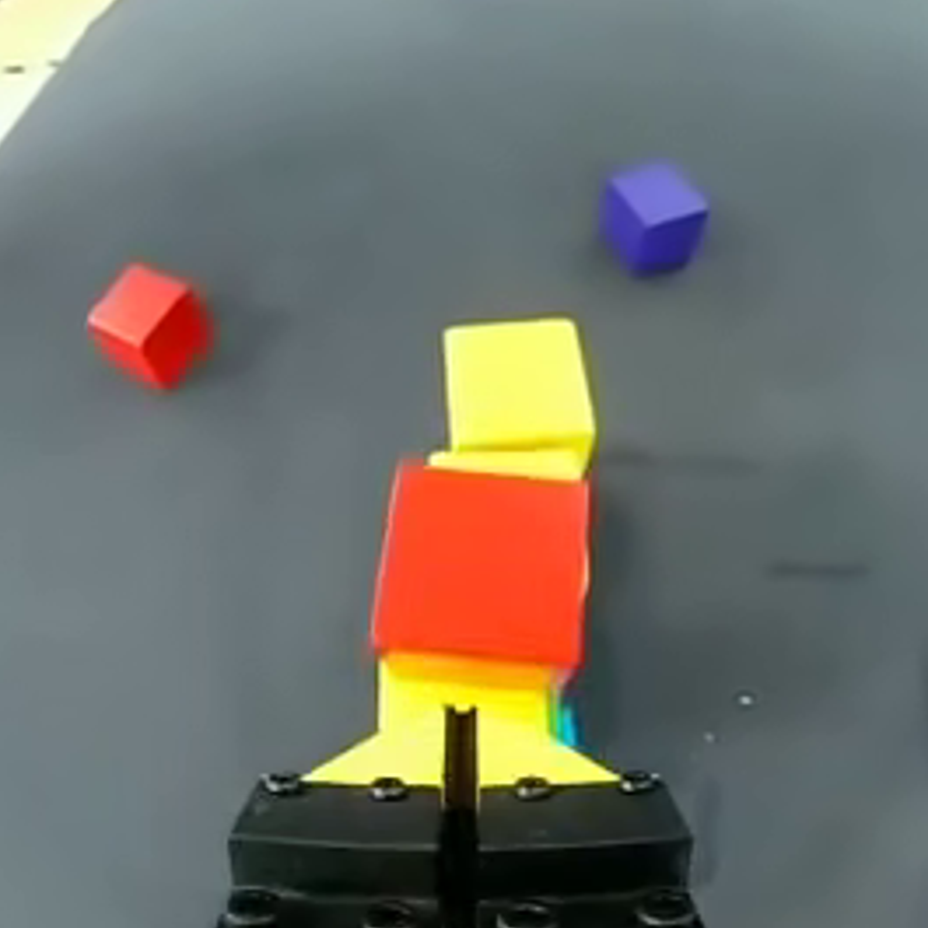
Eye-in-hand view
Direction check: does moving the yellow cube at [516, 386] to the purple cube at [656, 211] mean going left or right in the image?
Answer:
Right
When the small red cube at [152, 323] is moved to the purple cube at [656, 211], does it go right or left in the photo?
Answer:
Right
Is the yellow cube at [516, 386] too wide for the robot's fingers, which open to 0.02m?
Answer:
Yes
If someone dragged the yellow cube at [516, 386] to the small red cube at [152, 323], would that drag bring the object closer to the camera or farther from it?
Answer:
Farther
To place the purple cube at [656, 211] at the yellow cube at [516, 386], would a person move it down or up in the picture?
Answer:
Down
